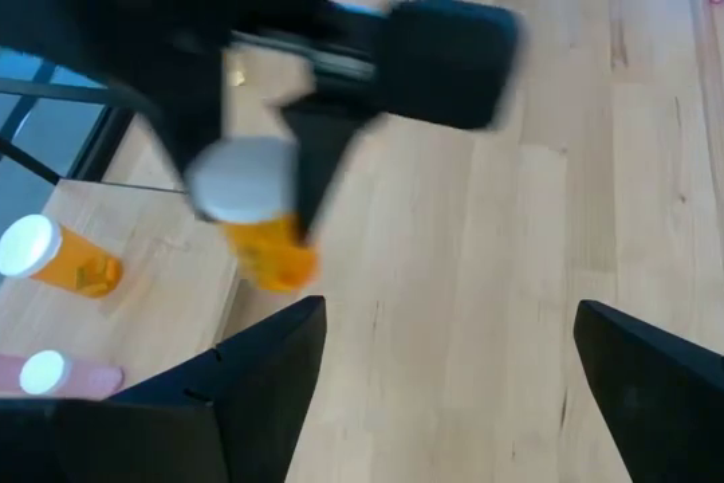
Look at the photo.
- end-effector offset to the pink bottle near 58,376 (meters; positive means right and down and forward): [-0.233, 0.114, 0.128]
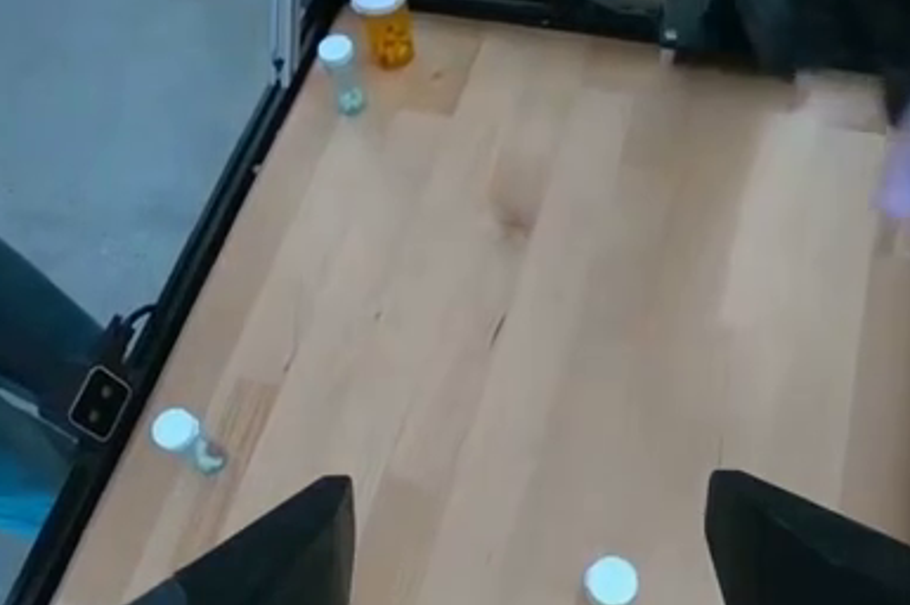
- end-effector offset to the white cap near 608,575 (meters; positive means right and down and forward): [0.064, 0.186, 0.249]
